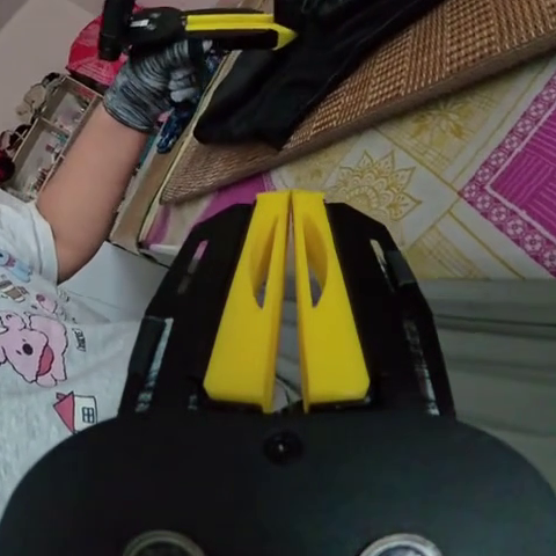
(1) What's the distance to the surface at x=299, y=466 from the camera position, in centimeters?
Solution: about 5 cm
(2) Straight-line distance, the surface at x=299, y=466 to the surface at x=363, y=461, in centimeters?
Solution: about 1 cm
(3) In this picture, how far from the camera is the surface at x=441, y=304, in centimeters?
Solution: about 20 cm
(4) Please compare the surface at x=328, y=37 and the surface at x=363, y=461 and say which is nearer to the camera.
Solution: the surface at x=363, y=461
